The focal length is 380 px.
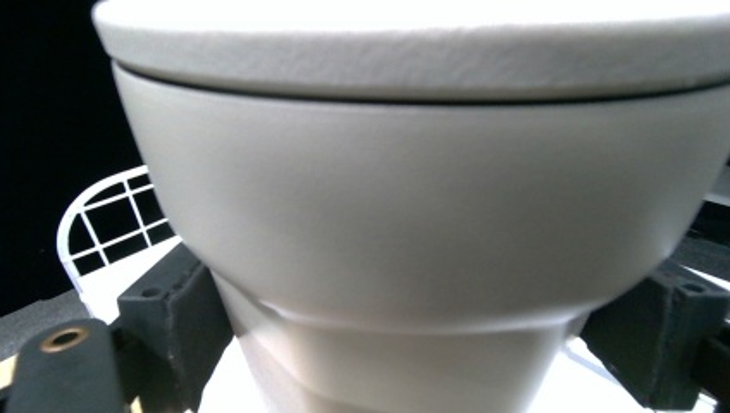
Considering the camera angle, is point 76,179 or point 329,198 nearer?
point 329,198

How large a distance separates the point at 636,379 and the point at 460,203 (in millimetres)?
64

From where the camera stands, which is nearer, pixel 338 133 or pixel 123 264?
pixel 338 133

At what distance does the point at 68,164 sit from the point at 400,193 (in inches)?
53.49

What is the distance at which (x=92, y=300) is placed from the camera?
0.656 ft

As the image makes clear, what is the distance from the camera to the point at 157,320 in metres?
0.065

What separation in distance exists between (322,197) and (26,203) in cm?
137.0

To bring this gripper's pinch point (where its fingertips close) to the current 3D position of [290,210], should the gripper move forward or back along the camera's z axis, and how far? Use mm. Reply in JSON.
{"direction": "back", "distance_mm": 68}

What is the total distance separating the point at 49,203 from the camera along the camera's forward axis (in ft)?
3.543

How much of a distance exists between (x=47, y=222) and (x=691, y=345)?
1.426 meters

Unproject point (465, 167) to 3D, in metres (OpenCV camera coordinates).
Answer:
(0.010, -0.004, 0.038)

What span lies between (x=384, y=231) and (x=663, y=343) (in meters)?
0.062

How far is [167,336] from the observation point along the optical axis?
0.066m

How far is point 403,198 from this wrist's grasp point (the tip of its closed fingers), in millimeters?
72

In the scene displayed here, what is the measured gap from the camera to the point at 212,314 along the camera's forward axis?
7.8 cm

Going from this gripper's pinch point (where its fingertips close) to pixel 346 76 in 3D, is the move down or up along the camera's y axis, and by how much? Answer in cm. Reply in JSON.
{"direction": "up", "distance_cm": 1.9}

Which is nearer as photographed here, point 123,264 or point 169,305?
point 169,305

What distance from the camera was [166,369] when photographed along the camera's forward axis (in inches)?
2.67

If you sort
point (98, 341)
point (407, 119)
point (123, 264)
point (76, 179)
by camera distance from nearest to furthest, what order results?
point (407, 119)
point (98, 341)
point (123, 264)
point (76, 179)

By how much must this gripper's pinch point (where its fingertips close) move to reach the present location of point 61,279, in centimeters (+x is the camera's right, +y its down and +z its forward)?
(-97.7, 22.9, 107.3)

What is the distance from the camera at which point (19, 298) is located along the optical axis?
1121 mm

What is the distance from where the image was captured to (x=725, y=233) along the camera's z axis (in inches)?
67.98

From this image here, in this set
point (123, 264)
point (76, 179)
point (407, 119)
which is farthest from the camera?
point (76, 179)

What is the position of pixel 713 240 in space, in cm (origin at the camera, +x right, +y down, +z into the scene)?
(165.6, 16.1, 176.3)

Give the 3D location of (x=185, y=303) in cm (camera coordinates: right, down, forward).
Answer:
(-3.3, 1.8, 6.8)

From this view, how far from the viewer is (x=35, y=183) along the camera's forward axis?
103.6 cm

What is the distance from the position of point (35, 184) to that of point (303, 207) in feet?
4.428
